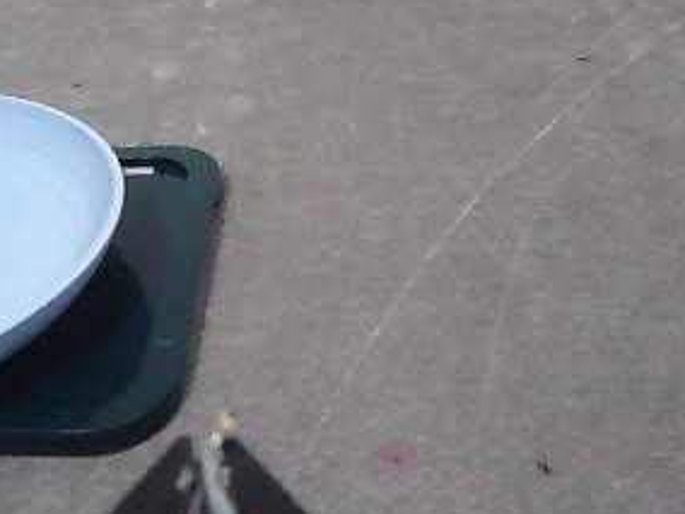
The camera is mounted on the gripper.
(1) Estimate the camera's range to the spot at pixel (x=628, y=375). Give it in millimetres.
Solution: 318 millimetres
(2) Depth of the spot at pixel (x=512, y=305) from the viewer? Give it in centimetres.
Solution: 34.5 centimetres
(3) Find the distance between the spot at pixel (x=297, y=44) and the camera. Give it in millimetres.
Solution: 512 millimetres
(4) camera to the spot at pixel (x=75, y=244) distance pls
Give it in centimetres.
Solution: 34.6 centimetres
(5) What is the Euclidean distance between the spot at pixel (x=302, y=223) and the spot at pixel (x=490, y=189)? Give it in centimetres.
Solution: 6.9 centimetres
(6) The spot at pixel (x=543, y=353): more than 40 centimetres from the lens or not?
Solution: no
